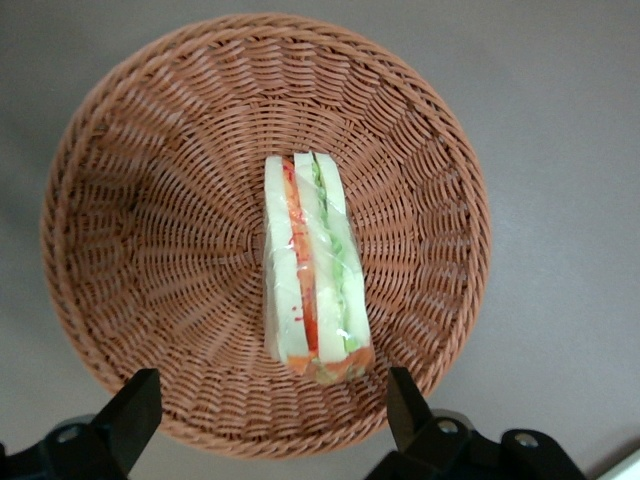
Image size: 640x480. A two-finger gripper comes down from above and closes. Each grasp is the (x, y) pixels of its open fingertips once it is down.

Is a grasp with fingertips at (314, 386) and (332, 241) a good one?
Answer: No

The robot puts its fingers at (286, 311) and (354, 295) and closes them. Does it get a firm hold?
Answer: No

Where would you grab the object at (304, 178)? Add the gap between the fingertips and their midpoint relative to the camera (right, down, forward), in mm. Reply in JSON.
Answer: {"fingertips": [[259, 313], [381, 293]], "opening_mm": 66, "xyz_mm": [-1, 31, 207]}

